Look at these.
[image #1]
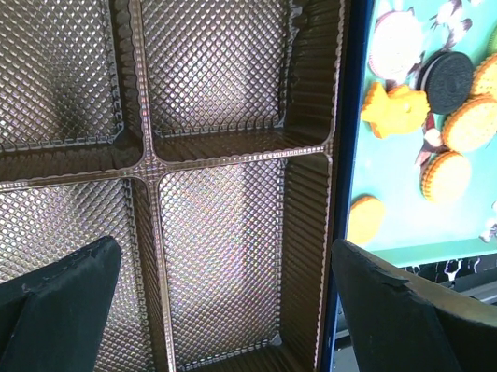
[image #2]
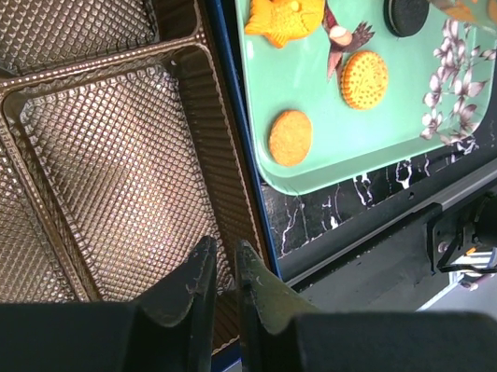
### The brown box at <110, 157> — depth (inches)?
Roughly 8.2 inches

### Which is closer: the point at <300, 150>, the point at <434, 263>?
The point at <300, 150>

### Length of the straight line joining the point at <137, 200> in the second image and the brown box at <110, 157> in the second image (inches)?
Roughly 1.2 inches

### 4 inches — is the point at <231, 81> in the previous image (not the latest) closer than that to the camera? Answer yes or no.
No

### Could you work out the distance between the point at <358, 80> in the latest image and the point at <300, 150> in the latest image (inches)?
Roughly 3.0 inches

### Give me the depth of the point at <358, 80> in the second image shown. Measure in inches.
Roughly 12.0 inches

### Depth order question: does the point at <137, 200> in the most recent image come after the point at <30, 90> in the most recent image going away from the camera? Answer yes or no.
Yes

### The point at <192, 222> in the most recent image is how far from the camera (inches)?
Roughly 9.7 inches

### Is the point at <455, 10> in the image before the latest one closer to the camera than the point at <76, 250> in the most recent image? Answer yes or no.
No

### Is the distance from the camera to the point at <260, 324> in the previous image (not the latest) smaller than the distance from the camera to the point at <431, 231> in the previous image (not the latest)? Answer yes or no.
Yes

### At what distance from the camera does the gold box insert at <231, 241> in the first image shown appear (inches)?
Roughly 9.8 inches

